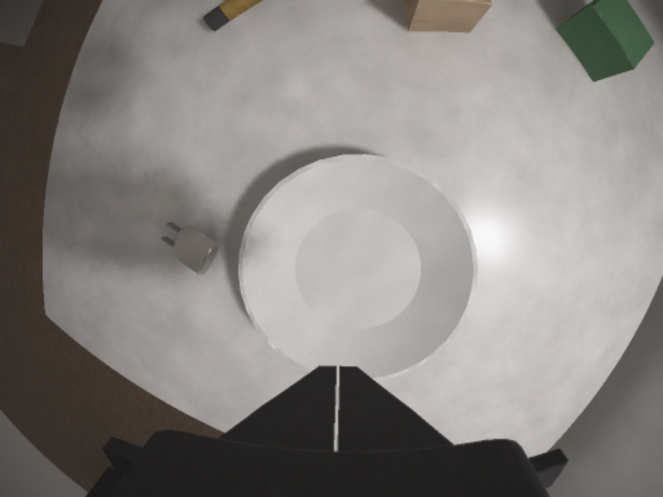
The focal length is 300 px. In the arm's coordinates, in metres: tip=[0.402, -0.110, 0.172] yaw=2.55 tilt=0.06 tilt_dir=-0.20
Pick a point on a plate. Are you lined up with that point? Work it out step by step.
Plate: pixel (358, 265)
Where the gripper would land: (349, 278)
Gap right in the image ≈ 0.006 m
Gap up in the image ≈ 0.009 m
Image right, in the arm's axes = (cos(yaw), sin(yaw)) = (cos(2.55), sin(2.55)) = (-0.830, 0.558)
Image up, in the arm's axes = (-sin(yaw), cos(yaw)) = (-0.558, -0.830)
Move = gap right · image right + gap up · image up = 0.006 · (-0.830, 0.558) + 0.009 · (-0.558, -0.830) = (-0.010, -0.004) m
Target = tip + move = (0.402, -0.110) + (-0.010, -0.004) = (0.392, -0.114) m
Length of the move = √((-0.010)² + (-0.004)²) = 0.011 m
Lined up (within 0.02 m)? 0.011 < 0.02, so yes
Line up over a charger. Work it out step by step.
Charger: pixel (192, 247)
Where the gripper would land: (349, 278)
Gap right in the image ≈ -0.109 m
Gap up in the image ≈ 0.021 m
Image right, in the arm's axes = (cos(yaw), sin(yaw)) = (cos(2.55), sin(2.55)) = (-0.830, 0.558)
Image up, in the arm's axes = (-sin(yaw), cos(yaw)) = (-0.558, -0.830)
Move = gap right · image right + gap up · image up = -0.109 · (-0.830, 0.558) + 0.021 · (-0.558, -0.830) = (0.079, -0.078) m
Target = tip + move = (0.402, -0.110) + (0.079, -0.078) = (0.481, -0.188) m
Length of the move = √(0.079² + (-0.078)²) = 0.111 m
Already lined up (within 0.02 m)? 0.111 ≥ 0.02, so no
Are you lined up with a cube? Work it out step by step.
Cube: pixel (597, 47)
Where the gripper would land: (349, 278)
Gap right in the image ≈ 0.182 m
Gap up in the image ≈ 0.185 m
Image right, in the arm's axes = (cos(yaw), sin(yaw)) = (cos(2.55), sin(2.55)) = (-0.830, 0.558)
Image up, in the arm's axes = (-sin(yaw), cos(yaw)) = (-0.558, -0.830)
Move = gap right · image right + gap up · image up = 0.182 · (-0.830, 0.558) + 0.185 · (-0.558, -0.830) = (-0.254, -0.052) m
Target = tip + move = (0.402, -0.110) + (-0.254, -0.052) = (0.148, -0.162) m
Length of the move = √((-0.254)² + (-0.052)²) = 0.259 m
Lined up (within 0.02 m)? 0.259 ≥ 0.02, so no
